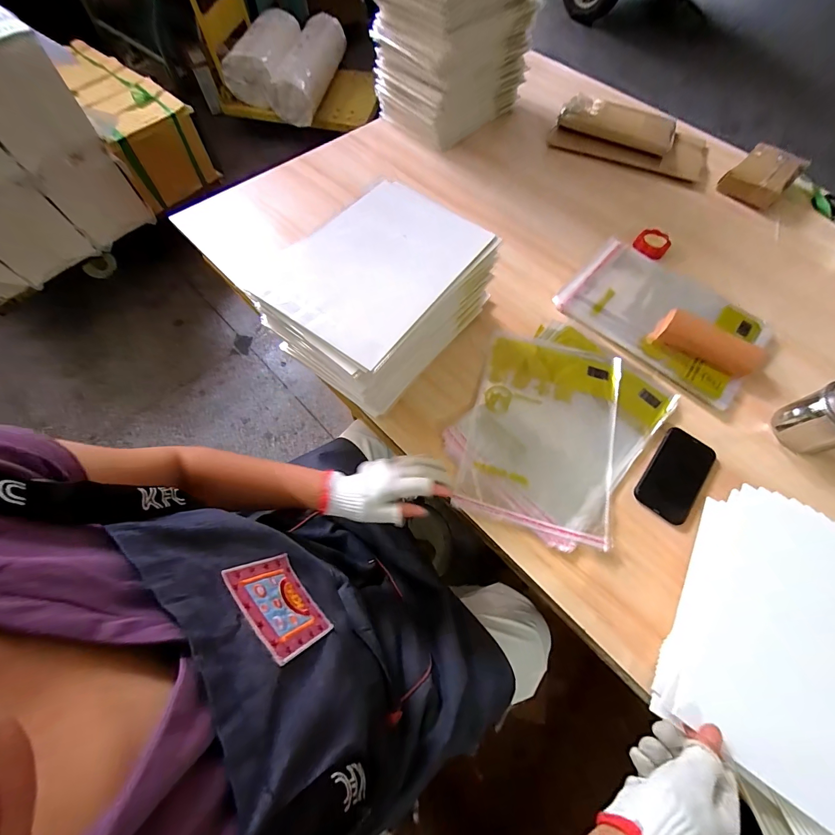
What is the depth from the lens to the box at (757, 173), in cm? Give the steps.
Opposite edges: (717, 190), (809, 162)
True size across the view ≈ 22.2 cm
Size in the image = √((809 - 717)² + (190 - 162)²) = 96 px
Focal length ≈ 360 px
Distance = focal length · true size / size in the image = 360 · 22.2 / 96 = 83.2 cm
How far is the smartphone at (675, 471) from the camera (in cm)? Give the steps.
Opposite edges: (697, 439), (654, 513)
True size across the view ≈ 13.5 cm
Size in the image = √((697 - 654)² + (513 - 439)²) = 86 px
Distance = focal length · true size / size in the image = 360 · 13.5 / 86 = 56.5 cm
